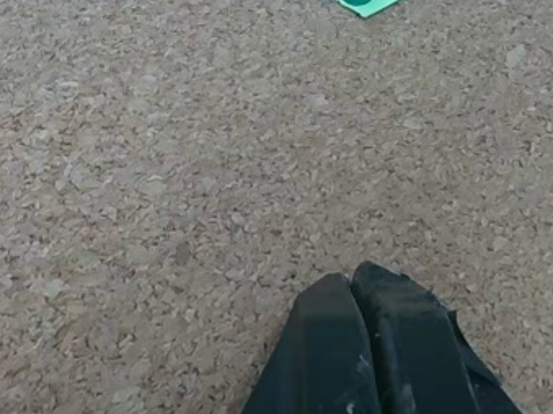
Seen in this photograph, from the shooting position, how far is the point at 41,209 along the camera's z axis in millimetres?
112

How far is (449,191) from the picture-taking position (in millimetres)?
118

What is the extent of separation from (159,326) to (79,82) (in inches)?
2.18

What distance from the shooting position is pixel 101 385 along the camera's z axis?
95 mm

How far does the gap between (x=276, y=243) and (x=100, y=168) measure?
35mm

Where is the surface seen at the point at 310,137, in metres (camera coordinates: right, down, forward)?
(0.007, -0.013, 0.123)

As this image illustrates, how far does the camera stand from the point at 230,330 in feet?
0.329

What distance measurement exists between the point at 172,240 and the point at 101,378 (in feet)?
0.084

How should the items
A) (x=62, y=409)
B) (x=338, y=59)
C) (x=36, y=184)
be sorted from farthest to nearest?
1. (x=338, y=59)
2. (x=36, y=184)
3. (x=62, y=409)

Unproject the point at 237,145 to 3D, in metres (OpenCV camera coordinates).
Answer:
(-0.007, -0.011, 0.121)

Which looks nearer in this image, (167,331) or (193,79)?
(167,331)

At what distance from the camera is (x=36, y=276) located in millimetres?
104

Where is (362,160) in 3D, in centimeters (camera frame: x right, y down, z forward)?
(1.6, -0.9, 12.1)

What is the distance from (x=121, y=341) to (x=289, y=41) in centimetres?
7.3

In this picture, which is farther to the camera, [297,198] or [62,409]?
[297,198]

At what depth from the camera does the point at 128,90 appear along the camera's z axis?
0.128 meters

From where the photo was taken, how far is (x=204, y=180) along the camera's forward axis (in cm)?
11.7

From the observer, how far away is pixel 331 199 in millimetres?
115

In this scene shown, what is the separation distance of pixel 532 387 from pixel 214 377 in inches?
1.94

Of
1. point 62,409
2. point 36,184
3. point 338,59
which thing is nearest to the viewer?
point 62,409

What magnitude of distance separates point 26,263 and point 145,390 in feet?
0.098

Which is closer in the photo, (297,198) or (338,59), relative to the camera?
(297,198)

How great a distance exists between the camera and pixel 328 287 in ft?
0.313
